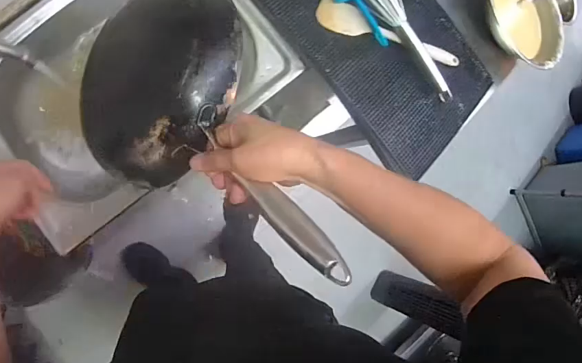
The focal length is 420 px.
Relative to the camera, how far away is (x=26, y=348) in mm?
971

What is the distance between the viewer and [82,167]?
681 mm

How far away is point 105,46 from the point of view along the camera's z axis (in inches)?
18.12

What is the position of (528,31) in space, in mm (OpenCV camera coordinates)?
(498, -277, 718)

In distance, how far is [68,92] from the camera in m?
0.654

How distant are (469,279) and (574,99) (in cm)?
224.0

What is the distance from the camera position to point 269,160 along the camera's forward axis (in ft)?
1.243

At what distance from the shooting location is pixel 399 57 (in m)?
0.662

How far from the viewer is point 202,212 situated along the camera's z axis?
4.473 feet

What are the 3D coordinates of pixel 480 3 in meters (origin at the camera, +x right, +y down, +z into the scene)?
(0.409, -0.343, 0.750)

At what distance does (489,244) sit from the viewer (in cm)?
33.9

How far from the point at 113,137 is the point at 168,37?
14.0cm

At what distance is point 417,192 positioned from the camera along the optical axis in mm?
364

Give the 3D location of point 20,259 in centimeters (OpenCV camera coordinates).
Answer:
(-69.5, 22.5, 93.4)
